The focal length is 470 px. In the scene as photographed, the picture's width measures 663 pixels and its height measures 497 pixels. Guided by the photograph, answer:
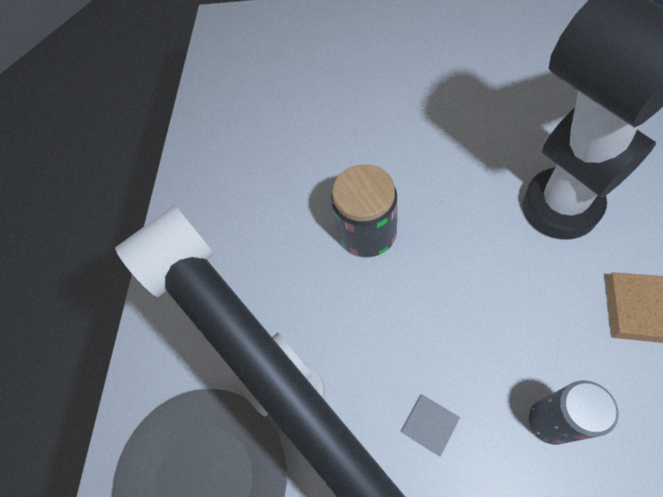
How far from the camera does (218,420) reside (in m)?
0.617

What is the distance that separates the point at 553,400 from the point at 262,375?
309 millimetres

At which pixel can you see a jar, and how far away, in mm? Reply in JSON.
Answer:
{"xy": [365, 209], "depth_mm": 597}

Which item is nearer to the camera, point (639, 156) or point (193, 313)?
point (193, 313)

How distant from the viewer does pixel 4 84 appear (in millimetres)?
2304

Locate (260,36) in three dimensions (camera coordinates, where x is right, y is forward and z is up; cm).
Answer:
(-14.4, 94.8, 43.0)

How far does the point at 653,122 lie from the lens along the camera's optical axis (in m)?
0.745

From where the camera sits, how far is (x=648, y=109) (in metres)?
0.390

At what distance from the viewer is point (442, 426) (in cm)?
58.1

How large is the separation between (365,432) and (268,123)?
0.546m

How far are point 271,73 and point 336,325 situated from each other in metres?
0.520

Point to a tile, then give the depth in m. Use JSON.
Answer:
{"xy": [431, 425], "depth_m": 0.583}

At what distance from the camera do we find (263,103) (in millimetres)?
867

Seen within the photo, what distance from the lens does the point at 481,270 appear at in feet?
2.203

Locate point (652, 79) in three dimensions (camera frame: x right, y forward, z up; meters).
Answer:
(0.246, 0.358, 0.130)

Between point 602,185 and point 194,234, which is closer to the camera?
point 194,234

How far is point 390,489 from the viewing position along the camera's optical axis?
0.407m

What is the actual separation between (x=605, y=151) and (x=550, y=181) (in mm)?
136

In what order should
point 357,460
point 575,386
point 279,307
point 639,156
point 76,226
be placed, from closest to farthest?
point 357,460, point 575,386, point 639,156, point 279,307, point 76,226

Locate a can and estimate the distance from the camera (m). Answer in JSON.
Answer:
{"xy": [574, 413], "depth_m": 0.454}
